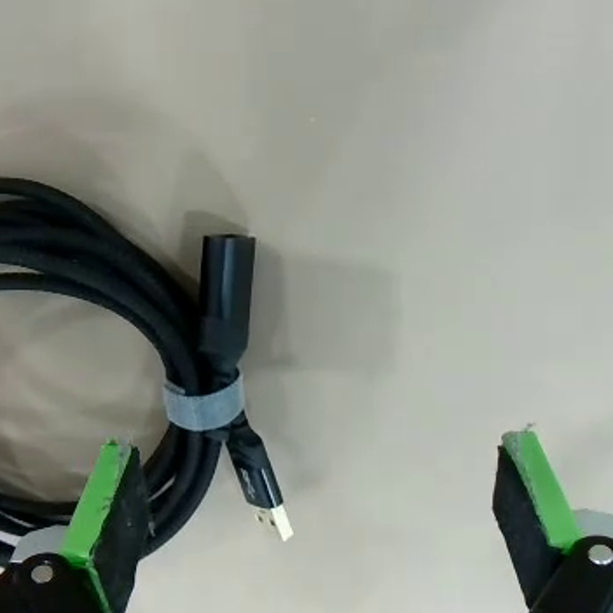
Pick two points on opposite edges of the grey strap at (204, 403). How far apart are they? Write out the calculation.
Real size ≈ 2.1 cm
Endpoints: (167, 409), (243, 398)
Apparent size = sqrt((243 - 167)^2 + (409 - 398)^2) = 77 px
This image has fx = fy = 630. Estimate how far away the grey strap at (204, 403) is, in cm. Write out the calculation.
Depth = focal length * real size / apparent size = 630 * 2.1 / 77 = 17.2 cm
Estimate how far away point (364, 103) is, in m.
0.16
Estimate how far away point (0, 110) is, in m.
0.15
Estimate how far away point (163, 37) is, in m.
0.15
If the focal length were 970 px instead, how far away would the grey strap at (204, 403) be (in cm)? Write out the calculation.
Depth = focal length * real size / apparent size = 970 * 2.1 / 77 = 26.5 cm
